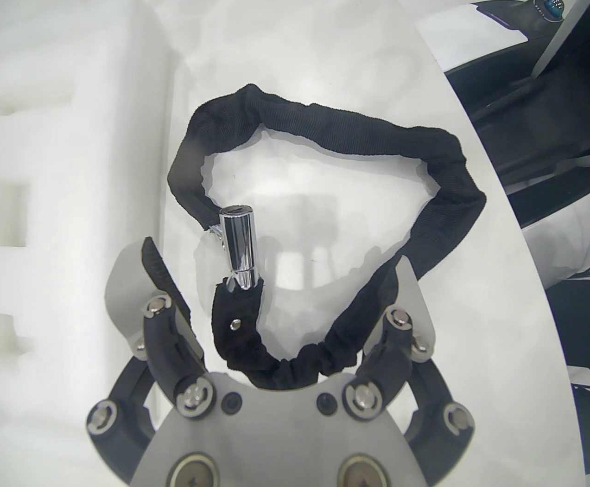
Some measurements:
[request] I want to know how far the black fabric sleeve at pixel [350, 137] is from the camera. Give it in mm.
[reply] 147 millimeters
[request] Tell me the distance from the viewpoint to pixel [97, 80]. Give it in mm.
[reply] 127 millimeters
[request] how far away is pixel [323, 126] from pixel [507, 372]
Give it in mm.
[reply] 215 millimeters
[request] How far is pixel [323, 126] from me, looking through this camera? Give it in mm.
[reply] 146 millimeters
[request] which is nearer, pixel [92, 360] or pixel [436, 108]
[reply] pixel [92, 360]
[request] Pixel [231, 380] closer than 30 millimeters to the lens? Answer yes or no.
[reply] no
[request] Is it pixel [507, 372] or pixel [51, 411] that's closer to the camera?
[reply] pixel [51, 411]
